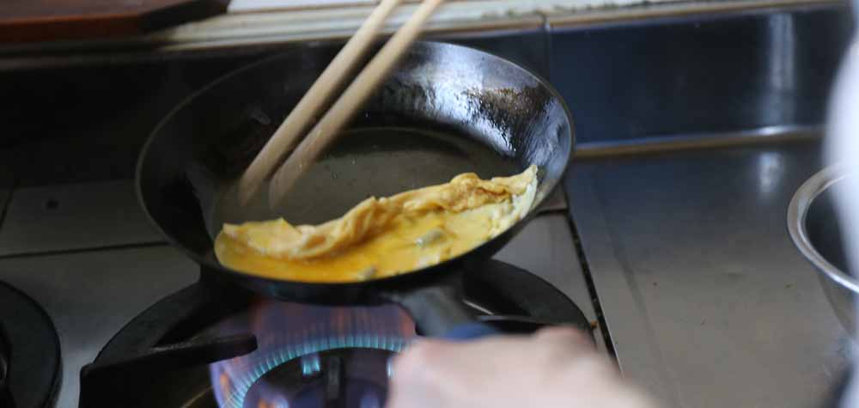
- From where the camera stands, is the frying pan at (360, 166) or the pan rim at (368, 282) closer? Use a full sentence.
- Between the frying pan at (360, 166) and the pan rim at (368, 282), the one closer to the camera is the pan rim.
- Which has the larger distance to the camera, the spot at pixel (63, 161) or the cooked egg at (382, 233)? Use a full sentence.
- Looking at the spot at pixel (63, 161) and the cooked egg at (382, 233), the one further back is the spot at pixel (63, 161).
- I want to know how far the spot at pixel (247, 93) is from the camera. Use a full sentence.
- The scene depth at the spot at pixel (247, 93) is 92.7 cm.
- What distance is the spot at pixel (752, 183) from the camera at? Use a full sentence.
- From the viewpoint of this photo, the spot at pixel (752, 183) is 97.2 cm away.
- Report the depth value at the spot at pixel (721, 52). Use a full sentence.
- The spot at pixel (721, 52) lies at roughly 98.3 cm from the camera.
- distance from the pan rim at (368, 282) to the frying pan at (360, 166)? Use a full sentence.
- Going straight from the pan rim at (368, 282) to the frying pan at (360, 166) covers 20.3 cm.
